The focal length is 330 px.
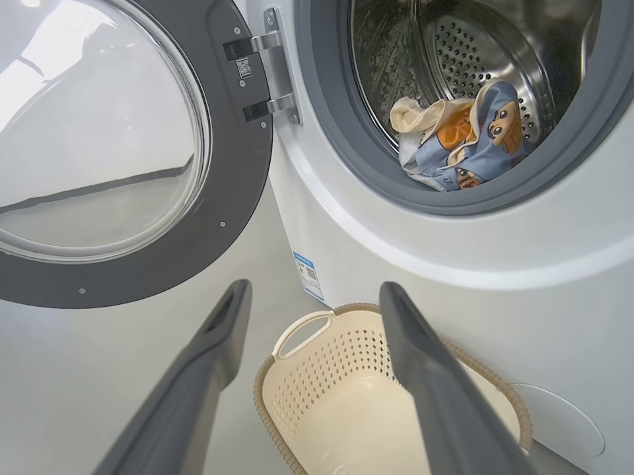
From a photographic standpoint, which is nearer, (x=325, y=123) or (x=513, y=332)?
(x=513, y=332)

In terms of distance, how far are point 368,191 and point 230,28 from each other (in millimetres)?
252

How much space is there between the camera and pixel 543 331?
294 millimetres

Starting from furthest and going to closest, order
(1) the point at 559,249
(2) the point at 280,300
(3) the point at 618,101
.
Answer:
(2) the point at 280,300, (1) the point at 559,249, (3) the point at 618,101

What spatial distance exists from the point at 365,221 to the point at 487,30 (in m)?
0.371

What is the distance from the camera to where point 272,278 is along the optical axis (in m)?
0.785

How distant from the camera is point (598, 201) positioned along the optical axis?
228 mm

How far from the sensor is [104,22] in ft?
1.015

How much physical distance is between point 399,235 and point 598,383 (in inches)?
9.02

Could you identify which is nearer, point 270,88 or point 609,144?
point 609,144

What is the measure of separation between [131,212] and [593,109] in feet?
1.527

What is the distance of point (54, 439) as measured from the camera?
1.613ft

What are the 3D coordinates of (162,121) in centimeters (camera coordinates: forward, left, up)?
(36.9, 18.3, 13.8)

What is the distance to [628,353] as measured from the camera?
0.803ft

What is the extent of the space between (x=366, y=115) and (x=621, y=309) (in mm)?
320

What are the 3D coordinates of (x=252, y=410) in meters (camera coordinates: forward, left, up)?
(0.492, 0.100, -0.269)

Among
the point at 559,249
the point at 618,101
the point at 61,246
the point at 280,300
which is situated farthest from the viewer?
the point at 280,300

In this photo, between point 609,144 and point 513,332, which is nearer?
point 609,144

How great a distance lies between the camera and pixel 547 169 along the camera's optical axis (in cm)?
24.2

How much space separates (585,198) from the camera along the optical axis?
9.21 inches

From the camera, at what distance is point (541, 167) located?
244 millimetres

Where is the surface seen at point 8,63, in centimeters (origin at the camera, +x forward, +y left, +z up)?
(28.9, 30.4, 17.2)

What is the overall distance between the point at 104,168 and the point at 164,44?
157 millimetres
